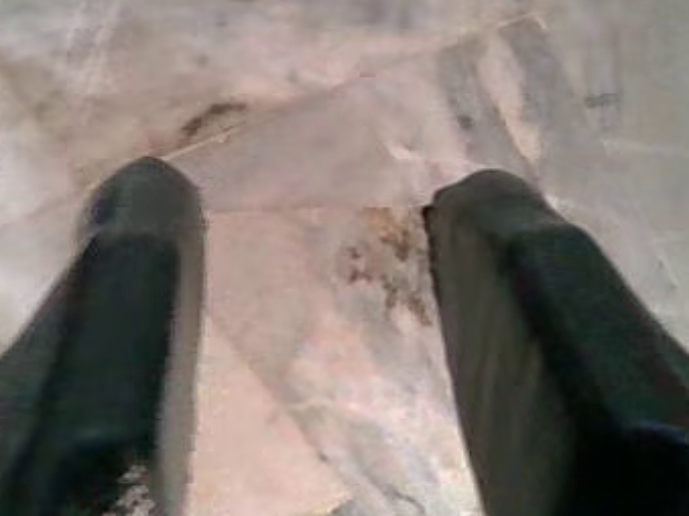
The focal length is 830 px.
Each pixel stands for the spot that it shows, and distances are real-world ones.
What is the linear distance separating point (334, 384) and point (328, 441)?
6.8 centimetres

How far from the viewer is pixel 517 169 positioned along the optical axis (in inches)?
43.21

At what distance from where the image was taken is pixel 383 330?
1.027 m

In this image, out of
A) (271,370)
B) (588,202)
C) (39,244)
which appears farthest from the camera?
(588,202)

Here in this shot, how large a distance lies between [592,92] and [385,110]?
343mm

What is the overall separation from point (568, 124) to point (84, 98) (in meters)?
0.652

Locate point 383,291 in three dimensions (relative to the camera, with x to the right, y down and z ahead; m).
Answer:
(0.045, 0.039, 1.018)

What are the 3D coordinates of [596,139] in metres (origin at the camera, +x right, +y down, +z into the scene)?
(0.346, -0.166, 1.170)

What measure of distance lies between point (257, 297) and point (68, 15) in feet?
1.197

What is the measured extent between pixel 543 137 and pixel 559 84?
7.5 centimetres

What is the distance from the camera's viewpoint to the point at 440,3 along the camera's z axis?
3.269ft

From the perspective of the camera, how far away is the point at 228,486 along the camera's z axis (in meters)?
0.943

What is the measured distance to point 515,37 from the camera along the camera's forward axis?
41.97 inches

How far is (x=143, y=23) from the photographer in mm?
823

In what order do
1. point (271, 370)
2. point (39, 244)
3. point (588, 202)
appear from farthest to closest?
point (588, 202)
point (271, 370)
point (39, 244)

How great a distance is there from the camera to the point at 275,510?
0.982 metres

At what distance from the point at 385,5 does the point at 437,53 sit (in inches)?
3.70

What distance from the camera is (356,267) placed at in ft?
3.256

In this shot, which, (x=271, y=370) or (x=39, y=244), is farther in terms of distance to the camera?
(x=271, y=370)

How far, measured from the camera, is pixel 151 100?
2.747ft

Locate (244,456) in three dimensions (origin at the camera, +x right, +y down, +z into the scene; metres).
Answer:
(-0.114, 0.222, 0.949)

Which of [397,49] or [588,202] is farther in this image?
[588,202]

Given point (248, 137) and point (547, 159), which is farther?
point (547, 159)
